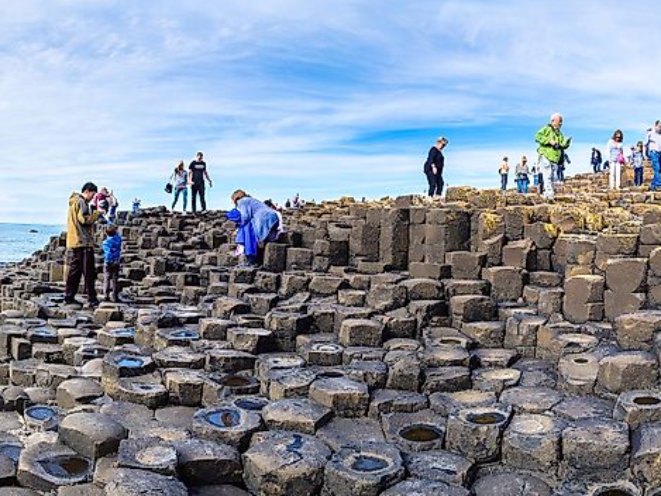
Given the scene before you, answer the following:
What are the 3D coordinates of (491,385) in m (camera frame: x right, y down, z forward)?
(1.63, 1.40, 7.60)

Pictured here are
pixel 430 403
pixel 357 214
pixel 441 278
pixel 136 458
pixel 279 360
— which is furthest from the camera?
pixel 357 214

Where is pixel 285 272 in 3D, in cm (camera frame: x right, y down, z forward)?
(-74, 41, 1223)

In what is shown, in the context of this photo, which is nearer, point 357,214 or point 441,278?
point 441,278

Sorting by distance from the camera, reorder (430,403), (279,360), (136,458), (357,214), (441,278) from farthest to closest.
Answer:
(357,214) > (441,278) > (279,360) > (430,403) > (136,458)

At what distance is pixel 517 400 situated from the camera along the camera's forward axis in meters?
7.11

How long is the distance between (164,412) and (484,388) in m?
3.22

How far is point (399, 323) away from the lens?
932 centimetres

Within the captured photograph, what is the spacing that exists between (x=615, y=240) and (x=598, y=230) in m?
1.57

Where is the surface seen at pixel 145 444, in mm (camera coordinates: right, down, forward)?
(-1442, 1535, 5819)

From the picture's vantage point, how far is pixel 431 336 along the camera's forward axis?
9152 millimetres

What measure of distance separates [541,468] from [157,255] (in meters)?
12.4

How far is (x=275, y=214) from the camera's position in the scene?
1303 cm

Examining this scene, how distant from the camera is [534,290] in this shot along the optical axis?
9.46 metres

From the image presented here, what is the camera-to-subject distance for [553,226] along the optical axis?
9966 mm

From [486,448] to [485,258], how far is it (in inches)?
177

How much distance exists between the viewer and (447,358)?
811 centimetres

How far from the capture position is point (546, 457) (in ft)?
19.9

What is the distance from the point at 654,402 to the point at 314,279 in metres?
5.79

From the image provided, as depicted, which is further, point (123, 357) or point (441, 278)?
point (441, 278)

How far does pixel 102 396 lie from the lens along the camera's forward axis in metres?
7.64

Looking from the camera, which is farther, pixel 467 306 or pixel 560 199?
pixel 560 199

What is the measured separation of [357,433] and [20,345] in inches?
199
